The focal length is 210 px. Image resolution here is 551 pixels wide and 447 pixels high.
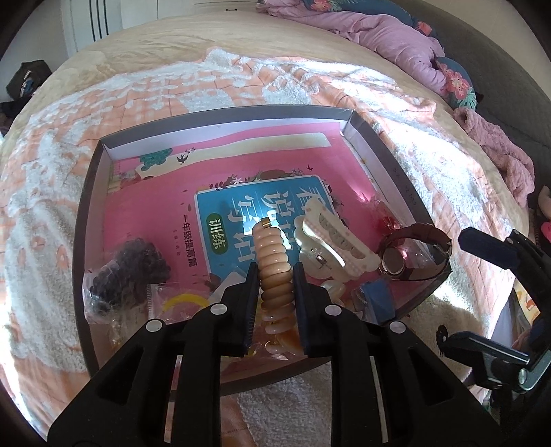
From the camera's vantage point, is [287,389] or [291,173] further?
[291,173]

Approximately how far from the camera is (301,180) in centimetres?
20.3

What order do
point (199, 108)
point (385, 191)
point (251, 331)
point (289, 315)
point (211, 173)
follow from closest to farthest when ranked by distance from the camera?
point (251, 331)
point (289, 315)
point (211, 173)
point (385, 191)
point (199, 108)

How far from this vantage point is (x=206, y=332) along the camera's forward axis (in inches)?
2.54

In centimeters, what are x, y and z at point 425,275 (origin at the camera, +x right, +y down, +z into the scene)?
(12.9, 4.8, 14.4)

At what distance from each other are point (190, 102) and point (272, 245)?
24.7 centimetres

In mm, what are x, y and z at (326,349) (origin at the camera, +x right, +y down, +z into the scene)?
(18, 47, 65)

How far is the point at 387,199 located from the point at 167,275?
0.232 meters

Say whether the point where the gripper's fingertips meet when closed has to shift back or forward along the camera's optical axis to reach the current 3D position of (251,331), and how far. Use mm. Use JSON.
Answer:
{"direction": "back", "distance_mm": 56}

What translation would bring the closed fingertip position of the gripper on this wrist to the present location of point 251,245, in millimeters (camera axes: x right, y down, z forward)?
(-18, -14, 32)

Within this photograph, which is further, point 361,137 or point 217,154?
point 361,137

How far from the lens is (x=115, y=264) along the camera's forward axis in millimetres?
90

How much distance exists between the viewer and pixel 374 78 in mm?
422

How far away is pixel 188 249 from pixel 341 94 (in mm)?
292

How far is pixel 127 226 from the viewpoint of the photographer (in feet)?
0.496

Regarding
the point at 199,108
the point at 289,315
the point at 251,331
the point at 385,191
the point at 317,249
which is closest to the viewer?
the point at 251,331

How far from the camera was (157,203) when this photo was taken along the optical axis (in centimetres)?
16.6

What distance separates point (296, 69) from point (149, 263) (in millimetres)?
368

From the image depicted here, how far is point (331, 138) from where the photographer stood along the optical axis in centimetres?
24.9

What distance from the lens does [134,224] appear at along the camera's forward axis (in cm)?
15.3

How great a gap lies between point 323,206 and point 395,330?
11.2 cm

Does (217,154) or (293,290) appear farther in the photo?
(217,154)

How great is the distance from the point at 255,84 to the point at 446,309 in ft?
1.326

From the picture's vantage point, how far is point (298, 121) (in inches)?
9.11

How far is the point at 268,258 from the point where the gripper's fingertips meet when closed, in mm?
21

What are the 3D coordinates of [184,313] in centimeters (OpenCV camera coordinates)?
(-5.3, 5.5, 10.7)

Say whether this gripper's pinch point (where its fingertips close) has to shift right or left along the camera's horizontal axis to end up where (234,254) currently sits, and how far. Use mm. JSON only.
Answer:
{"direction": "left", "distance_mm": 31}
